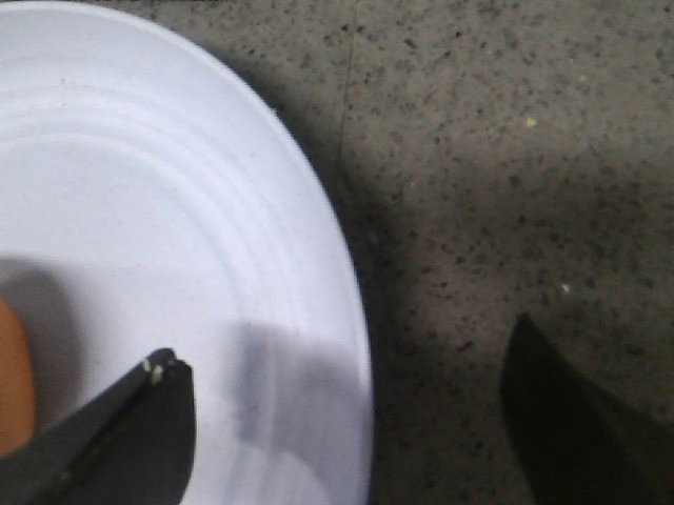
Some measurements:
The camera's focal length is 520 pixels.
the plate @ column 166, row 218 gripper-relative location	56 millimeters left, 20 millimeters up, 57 millimeters forward
